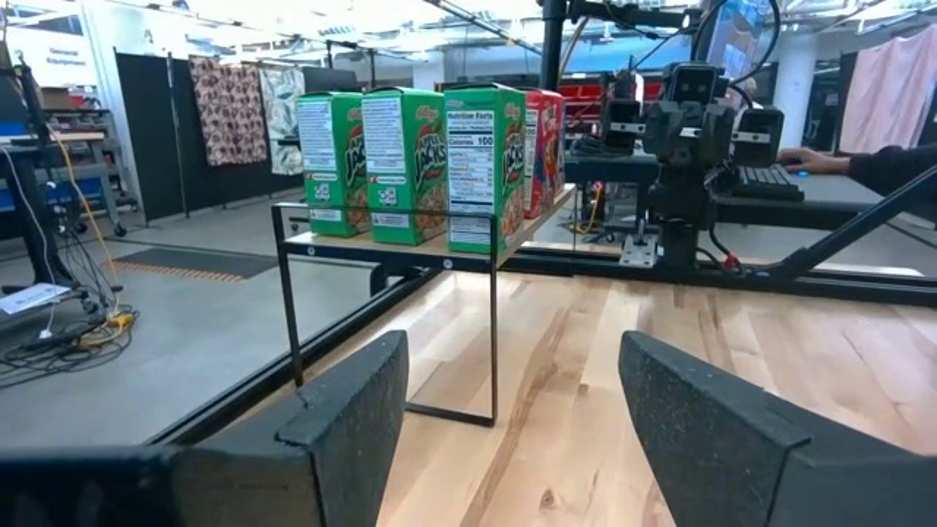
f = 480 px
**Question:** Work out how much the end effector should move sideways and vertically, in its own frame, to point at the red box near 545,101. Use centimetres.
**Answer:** right by 5.8 / up by 5.0

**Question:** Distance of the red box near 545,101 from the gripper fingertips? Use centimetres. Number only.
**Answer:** 38.9

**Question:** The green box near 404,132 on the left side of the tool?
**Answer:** yes

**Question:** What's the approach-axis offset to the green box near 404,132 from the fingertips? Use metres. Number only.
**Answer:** 0.281

